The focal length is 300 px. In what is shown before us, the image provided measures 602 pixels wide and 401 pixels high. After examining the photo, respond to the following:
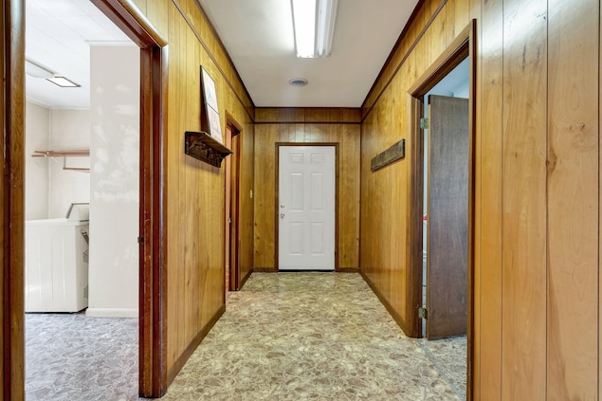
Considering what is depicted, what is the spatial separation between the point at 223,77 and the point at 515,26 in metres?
2.38

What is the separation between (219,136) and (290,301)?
1881 mm

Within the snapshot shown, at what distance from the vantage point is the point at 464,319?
7.96 ft

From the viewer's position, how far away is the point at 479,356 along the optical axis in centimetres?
147

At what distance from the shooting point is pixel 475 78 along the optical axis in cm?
150

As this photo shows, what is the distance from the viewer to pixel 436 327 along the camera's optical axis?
2397mm

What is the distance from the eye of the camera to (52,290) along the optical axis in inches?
114

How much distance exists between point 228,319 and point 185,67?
84.0 inches

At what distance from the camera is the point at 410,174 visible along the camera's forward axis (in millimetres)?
2440

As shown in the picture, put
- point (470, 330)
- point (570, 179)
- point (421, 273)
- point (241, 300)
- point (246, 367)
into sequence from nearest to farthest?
point (570, 179)
point (470, 330)
point (246, 367)
point (421, 273)
point (241, 300)

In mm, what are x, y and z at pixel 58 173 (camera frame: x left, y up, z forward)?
(3783, 413, 4733)

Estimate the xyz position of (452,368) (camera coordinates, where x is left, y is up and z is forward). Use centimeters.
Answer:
(-100, -111, 199)

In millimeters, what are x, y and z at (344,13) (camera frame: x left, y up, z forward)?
(-327, 1401, 2277)

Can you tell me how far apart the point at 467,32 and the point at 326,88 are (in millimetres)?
2397

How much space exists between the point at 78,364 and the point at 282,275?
2748 mm

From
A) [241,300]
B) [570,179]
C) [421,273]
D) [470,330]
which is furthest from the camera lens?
[241,300]

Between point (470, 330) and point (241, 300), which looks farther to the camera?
point (241, 300)

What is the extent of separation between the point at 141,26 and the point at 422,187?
2136mm

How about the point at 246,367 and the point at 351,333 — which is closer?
the point at 246,367

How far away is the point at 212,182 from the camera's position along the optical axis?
2.62 meters

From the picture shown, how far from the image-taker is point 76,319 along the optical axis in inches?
109

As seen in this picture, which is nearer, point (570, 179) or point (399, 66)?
point (570, 179)

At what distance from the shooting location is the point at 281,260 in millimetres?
4737
